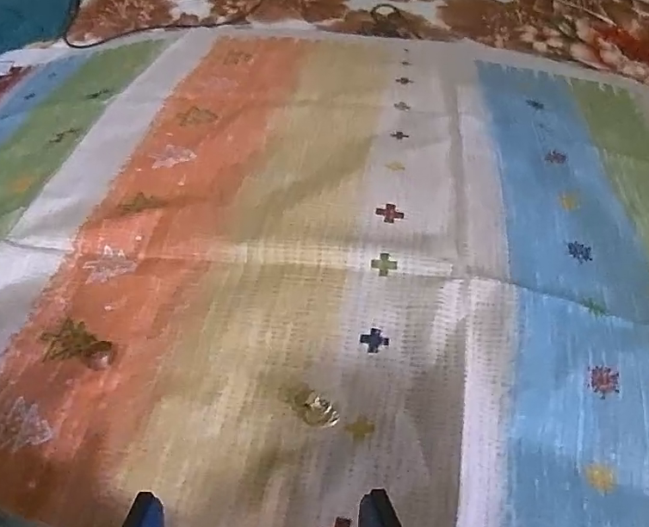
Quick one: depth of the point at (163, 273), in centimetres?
About 34.8 centimetres.
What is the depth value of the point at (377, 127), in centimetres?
About 47.2 centimetres.
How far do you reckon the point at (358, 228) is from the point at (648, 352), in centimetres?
About 21.2 centimetres.
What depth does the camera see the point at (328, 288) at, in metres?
About 0.329 metres.
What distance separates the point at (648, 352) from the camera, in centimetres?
About 29.3 centimetres.
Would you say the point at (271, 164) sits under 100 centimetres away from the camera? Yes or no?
Yes.
